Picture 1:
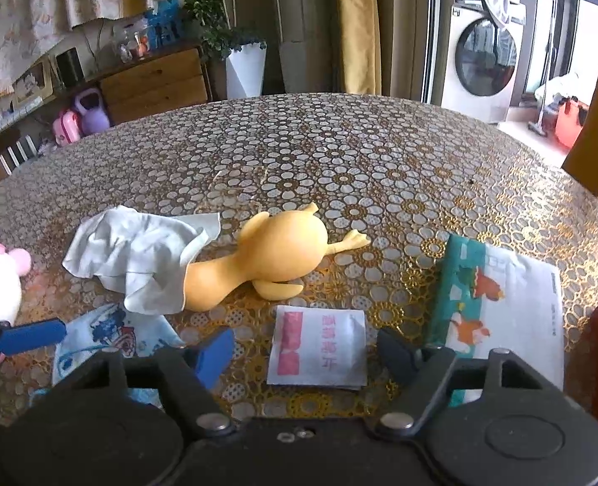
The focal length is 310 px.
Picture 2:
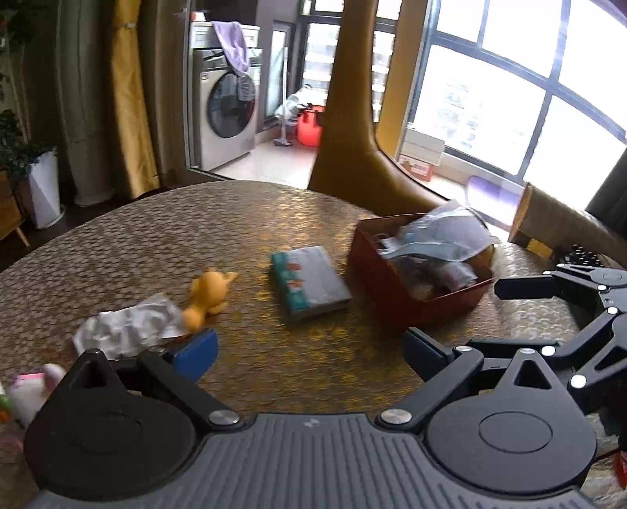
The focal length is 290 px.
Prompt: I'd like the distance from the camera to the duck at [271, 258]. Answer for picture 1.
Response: Roughly 7.0 inches.

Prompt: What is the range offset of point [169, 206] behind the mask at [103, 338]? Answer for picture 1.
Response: Around 3.9 inches, I think.

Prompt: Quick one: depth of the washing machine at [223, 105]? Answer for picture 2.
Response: Its depth is about 64.0 inches.

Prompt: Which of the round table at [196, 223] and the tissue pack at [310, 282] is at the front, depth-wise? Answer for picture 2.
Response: The tissue pack, by the look of it.

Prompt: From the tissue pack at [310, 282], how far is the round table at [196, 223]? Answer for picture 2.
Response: 10.3 inches

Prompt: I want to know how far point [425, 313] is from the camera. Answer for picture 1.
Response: I'd estimate 6.8 inches.

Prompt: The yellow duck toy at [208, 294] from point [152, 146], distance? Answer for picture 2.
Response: It's about 56.3 inches.

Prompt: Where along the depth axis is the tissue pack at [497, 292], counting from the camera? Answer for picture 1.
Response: About 5.8 inches.

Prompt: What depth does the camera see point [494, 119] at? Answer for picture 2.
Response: It's roughly 74.4 inches from the lens.

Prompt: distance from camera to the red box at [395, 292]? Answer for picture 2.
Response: Somewhere near 14.9 inches.

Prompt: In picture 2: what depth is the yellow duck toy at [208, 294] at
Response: 14.2 inches.

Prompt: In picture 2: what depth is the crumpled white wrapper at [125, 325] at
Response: Close to 12.5 inches.

